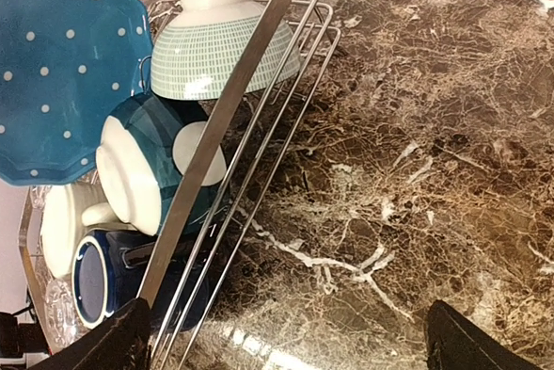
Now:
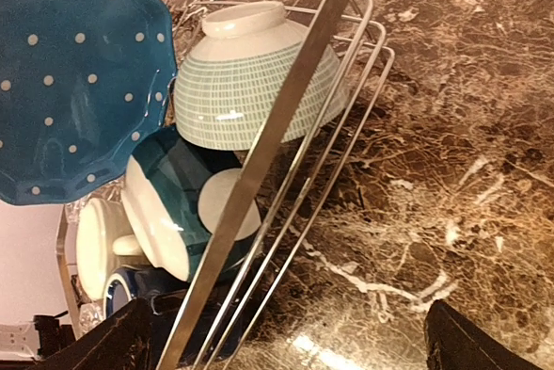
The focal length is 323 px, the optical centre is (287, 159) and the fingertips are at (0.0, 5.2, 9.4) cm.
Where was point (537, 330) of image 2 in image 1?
[471, 295]
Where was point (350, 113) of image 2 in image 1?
[294, 107]
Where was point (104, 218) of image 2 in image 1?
[74, 194]
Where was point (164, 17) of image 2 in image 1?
[141, 12]
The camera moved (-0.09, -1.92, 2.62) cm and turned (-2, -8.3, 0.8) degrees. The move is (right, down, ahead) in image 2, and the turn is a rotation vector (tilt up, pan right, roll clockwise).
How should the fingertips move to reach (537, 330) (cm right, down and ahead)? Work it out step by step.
Same point in image 1: (471, 295)
Lens distortion: too large to triangulate
Estimated depth ≈ 12.6 cm
Right of the camera ≈ 14.1 cm
Down from the camera ≈ 9.6 cm
Offset = (right, down, depth) − fingertips = (14.1, 9.6, 12.6) − (0.0, 5.2, 9.4) = (14.1, 4.4, 3.2) cm
Between the fingers? no
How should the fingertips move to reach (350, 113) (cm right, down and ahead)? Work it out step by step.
Same point in image 1: (294, 107)
Lens distortion: small
With the camera's turn undone = (294, 107) rotated by (2, 8.3, -0.8) degrees = (341, 94)
Parallax in y = 94 − 113 = -19 px
Pixels from centre = 94 − 159 = -65 px
Depth = (focal length × move down − pixels from centre × move ahead) / parallax = (323 × (-1.92) − (-65) × 2.62) / (-19) = (-620.16 − (-170.3)) / (-19) = -449.86 / (-19) = 23.7 cm
Right of the camera = (x − centre x) × depth / focal length = (350 − 287) × 23.7 / 323 = 4.6 cm
Down from the camera = (y − centre y) × depth / focal length = (113 − 159) × 23.7 / 323 = -3.4 cm
Offset = (right, down, depth) − fingertips = (4.6, -3.4, 23.7) − (0.0, 5.2, 9.4) = (4.6, -8.6, 14.3) cm
Between the fingers? no
